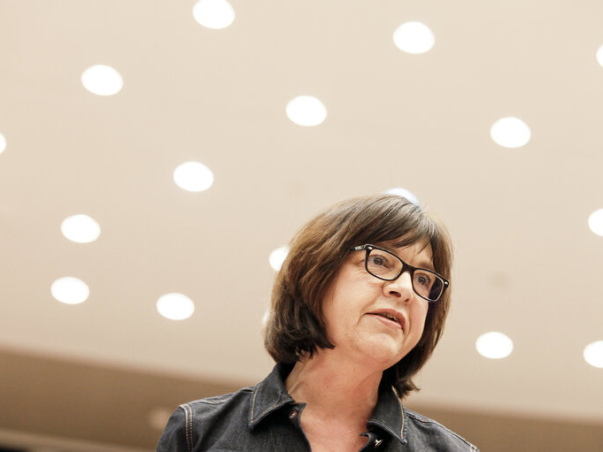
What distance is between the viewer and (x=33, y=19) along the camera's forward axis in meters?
4.32

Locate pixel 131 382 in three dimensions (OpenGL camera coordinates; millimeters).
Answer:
(-1276, -1177, -6418)

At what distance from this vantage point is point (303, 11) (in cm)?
416

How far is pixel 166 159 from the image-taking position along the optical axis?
500 cm

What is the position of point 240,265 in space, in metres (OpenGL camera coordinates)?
(-0.40, -0.26, -5.59)

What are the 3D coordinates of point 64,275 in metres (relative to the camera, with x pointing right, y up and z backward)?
(-1.59, -0.33, -5.72)

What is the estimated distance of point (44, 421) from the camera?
271 inches

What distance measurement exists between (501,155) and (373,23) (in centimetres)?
111

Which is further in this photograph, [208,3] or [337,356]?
[208,3]

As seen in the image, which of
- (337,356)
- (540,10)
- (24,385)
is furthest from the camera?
(24,385)

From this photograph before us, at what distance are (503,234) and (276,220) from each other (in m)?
1.40

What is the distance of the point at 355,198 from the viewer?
61.8 inches

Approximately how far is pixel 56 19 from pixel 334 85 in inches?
57.1

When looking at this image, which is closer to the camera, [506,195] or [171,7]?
[171,7]

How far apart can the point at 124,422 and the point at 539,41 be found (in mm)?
4447

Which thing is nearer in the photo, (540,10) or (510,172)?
(540,10)

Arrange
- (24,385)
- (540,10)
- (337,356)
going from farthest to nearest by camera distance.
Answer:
(24,385)
(540,10)
(337,356)

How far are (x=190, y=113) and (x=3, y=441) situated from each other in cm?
374

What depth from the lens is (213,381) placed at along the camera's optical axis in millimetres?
6280

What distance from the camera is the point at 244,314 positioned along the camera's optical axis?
5.86 m

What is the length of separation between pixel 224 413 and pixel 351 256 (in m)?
0.36

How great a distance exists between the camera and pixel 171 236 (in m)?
5.45

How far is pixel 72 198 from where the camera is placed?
5.26 m
